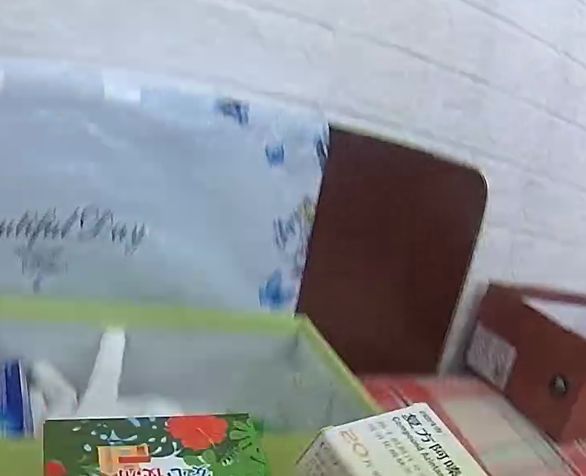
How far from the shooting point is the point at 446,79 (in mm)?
600

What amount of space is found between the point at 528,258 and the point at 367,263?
26.1 cm

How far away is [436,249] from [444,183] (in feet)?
0.227

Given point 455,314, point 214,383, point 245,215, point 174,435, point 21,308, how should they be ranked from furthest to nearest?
point 455,314
point 245,215
point 214,383
point 21,308
point 174,435

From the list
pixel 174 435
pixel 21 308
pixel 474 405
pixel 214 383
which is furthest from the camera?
pixel 474 405

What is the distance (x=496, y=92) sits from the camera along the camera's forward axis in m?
0.632

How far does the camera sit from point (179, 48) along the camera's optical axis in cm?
48.0

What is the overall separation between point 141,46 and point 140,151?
0.088 m

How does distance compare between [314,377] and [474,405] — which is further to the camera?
[474,405]

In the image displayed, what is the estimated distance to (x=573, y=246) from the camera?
0.764m

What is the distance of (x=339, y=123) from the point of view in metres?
0.562

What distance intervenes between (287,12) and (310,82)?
0.218ft

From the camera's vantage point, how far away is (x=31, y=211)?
0.440 meters

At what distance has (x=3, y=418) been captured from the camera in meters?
0.331

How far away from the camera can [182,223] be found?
0.499m

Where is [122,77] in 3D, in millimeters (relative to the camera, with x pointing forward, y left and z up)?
(459, 129, 130)

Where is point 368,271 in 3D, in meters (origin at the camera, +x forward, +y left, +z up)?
(0.597, -0.075, -0.031)

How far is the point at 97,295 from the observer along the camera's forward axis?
48.3 cm

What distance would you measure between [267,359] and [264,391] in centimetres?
3.2

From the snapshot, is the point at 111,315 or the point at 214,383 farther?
the point at 214,383

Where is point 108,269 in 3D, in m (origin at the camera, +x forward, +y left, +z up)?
(0.481, 0.150, -0.024)

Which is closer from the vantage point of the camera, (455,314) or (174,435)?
(174,435)

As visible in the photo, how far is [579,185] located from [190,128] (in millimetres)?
521
